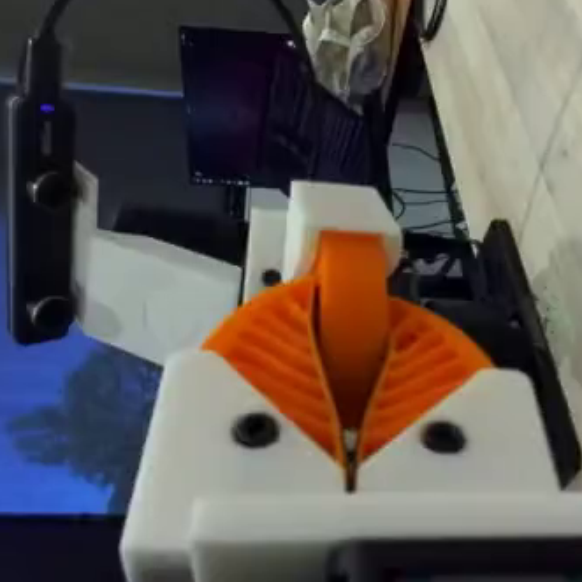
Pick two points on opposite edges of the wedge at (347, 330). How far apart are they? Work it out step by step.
Physical span ≈ 1.9 cm
Edge pixels: (317, 332), (389, 328)
Apparent span = √((389 - 317)² + (332 - 328)²) = 72 px
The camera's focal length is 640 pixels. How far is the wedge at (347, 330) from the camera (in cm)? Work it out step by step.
Distance = focal length × physical span / apparent span = 640 × 1.9 / 72 = 16.9 cm
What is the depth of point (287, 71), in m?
1.035
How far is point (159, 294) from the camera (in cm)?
30.2
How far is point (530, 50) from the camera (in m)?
0.471
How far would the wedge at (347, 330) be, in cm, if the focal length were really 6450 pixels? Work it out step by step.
Distance = focal length × physical span / apparent span = 6450 × 1.9 / 72 = 170.2 cm
